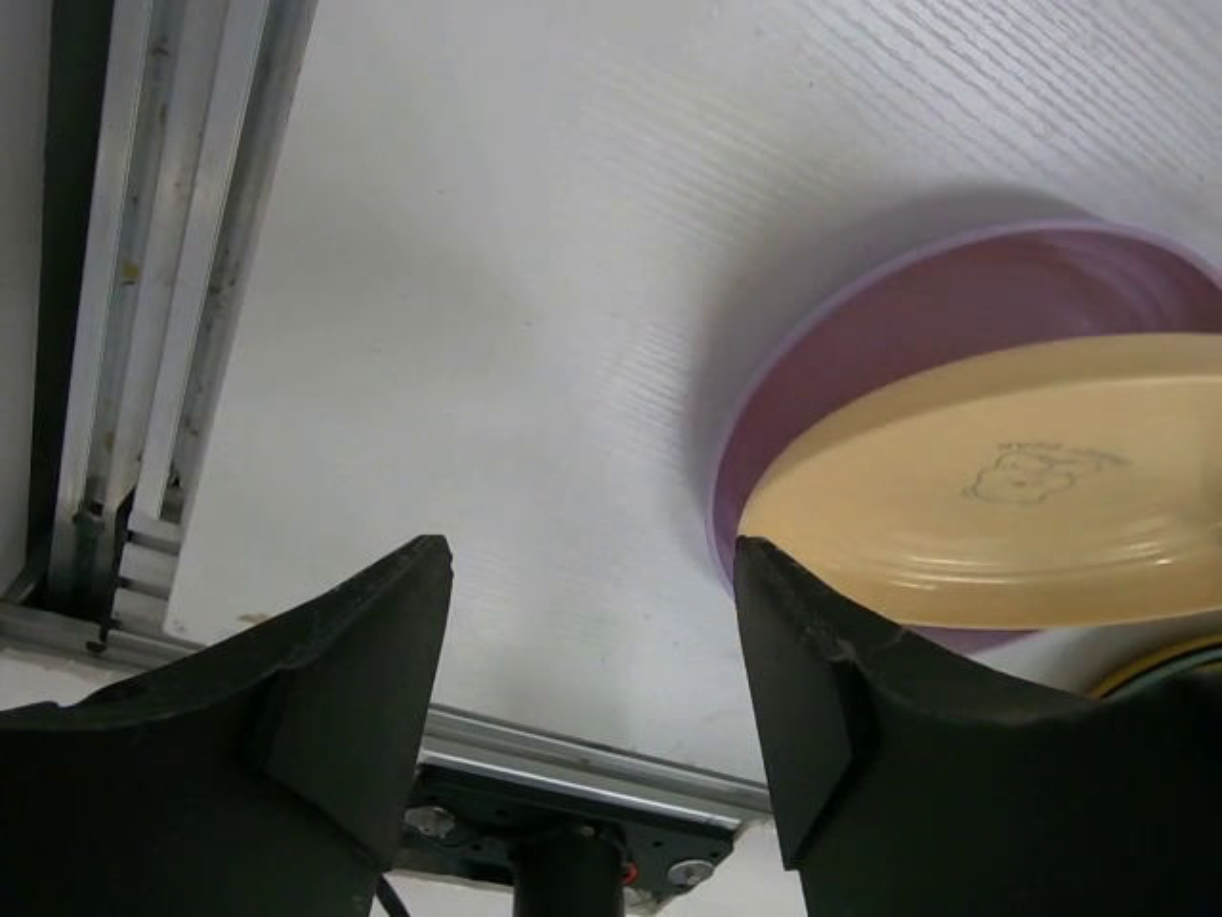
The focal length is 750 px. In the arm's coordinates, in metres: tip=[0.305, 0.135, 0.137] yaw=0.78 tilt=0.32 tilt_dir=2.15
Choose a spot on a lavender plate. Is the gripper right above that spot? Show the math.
Lavender plate: pixel (917, 325)
Where the gripper would land: (575, 314)
Gap right in the image ≈ 0.115 m
Gap up in the image ≈ -0.002 m
Image right, in the arm's axes = (cos(yaw), sin(yaw)) = (cos(0.78), sin(0.78)) = (0.711, 0.703)
Image up, in the arm's axes = (-sin(yaw), cos(yaw)) = (-0.703, 0.711)
Move = gap right × image right + gap up × image up = 0.115 × (0.711, 0.703) + (-0.002) × (-0.703, 0.711) = (0.083, 0.079) m
Target = tip + move = (0.305, 0.135) + (0.083, 0.079) = (0.388, 0.214) m
Length of the move = √(0.083² + 0.079²) = 0.115 m
Lined up (within 0.02 m)? 0.115 ≥ 0.02, so no
